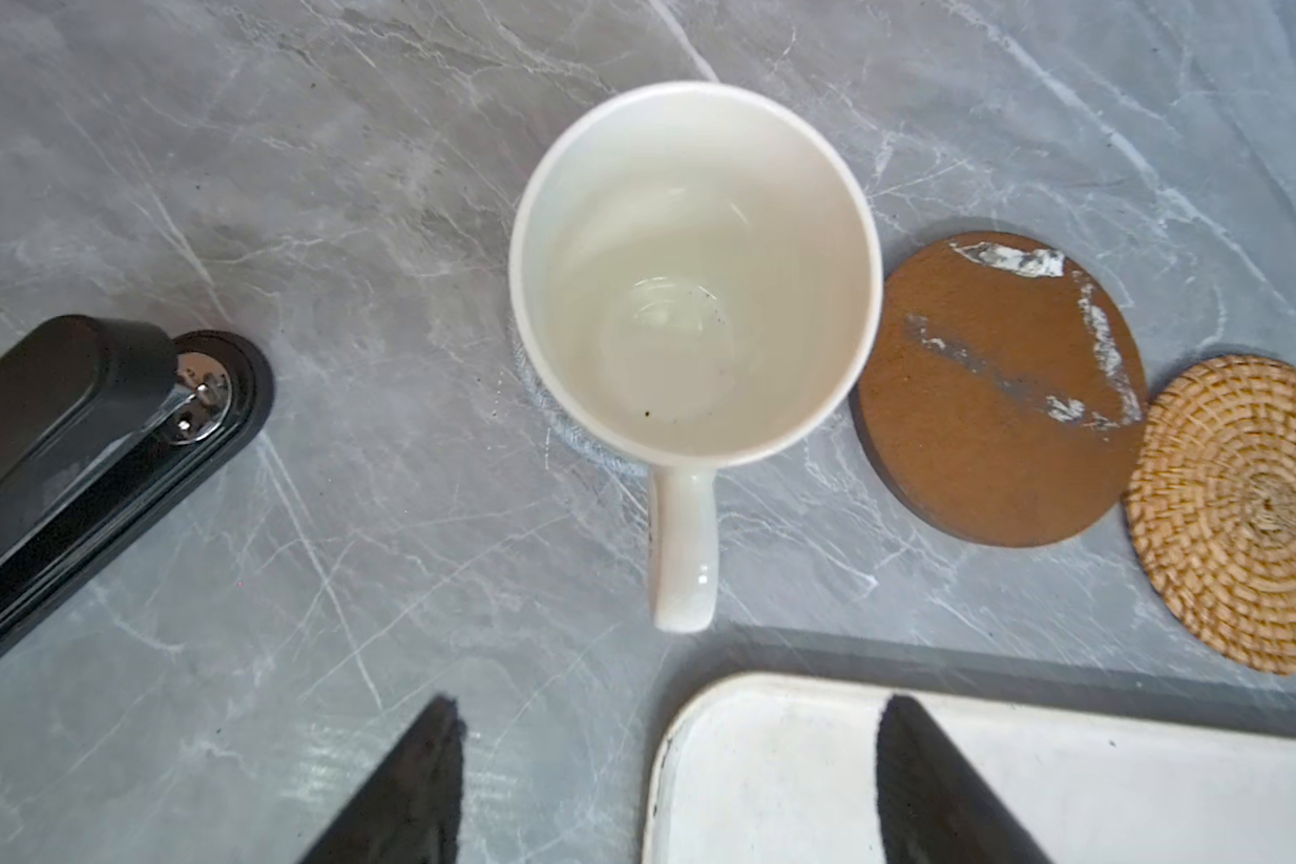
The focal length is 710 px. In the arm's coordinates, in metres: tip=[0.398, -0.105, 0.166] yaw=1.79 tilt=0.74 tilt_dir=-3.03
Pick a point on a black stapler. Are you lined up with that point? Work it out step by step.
Black stapler: at (100, 421)
Where the gripper would land if lowered vertically: (622, 623)
Offset right in the image ≈ -0.142 m
Offset up in the image ≈ 0.054 m
Image right, in the arm's axes = (cos(yaw), sin(yaw)) = (cos(1.79), sin(1.79)) = (-0.217, 0.976)
Image up, in the arm's axes = (-sin(yaw), cos(yaw)) = (-0.976, -0.217)
Move = offset right × image right + offset up × image up = -0.142 × (-0.217, 0.976) + 0.054 × (-0.976, -0.217) = (-0.022, -0.150) m
Target = tip + move = (0.398, -0.105) + (-0.022, -0.150) = (0.376, -0.255) m
Length of the move = √((-0.022)² + (-0.150)²) = 0.152 m
Lined up (within 0.02 m)? 0.152 ≥ 0.02, so no
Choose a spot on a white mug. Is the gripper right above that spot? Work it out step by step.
White mug: at (652, 338)
Where the gripper would land if lowered vertically: (622, 623)
Offset right in the image ≈ 0.010 m
Offset up in the image ≈ 0.091 m
Image right, in the arm's axes = (cos(yaw), sin(yaw)) = (cos(1.79), sin(1.79)) = (-0.217, 0.976)
Image up, in the arm's axes = (-sin(yaw), cos(yaw)) = (-0.976, -0.217)
Move = offset right × image right + offset up × image up = 0.010 × (-0.217, 0.976) + 0.091 × (-0.976, -0.217) = (-0.091, -0.010) m
Target = tip + move = (0.398, -0.105) + (-0.091, -0.010) = (0.307, -0.115) m
Length of the move = √((-0.091)² + (-0.010)²) = 0.092 m
Lined up (within 0.02 m)? 0.092 ≥ 0.02, so no
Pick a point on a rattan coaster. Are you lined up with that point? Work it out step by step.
Rattan coaster: at (1261, 513)
Where the gripper would land if lowered vertically: (622, 623)
Offset right in the image ≈ 0.236 m
Offset up in the image ≈ 0.033 m
Image right, in the arm's axes = (cos(yaw), sin(yaw)) = (cos(1.79), sin(1.79)) = (-0.217, 0.976)
Image up, in the arm's axes = (-sin(yaw), cos(yaw)) = (-0.976, -0.217)
Move = offset right × image right + offset up × image up = 0.236 × (-0.217, 0.976) + 0.033 × (-0.976, -0.217) = (-0.083, 0.223) m
Target = tip + move = (0.398, -0.105) + (-0.083, 0.223) = (0.315, 0.118) m
Length of the move = √((-0.083)² + 0.223²) = 0.238 m
Lined up (within 0.02 m)? 0.238 ≥ 0.02, so no
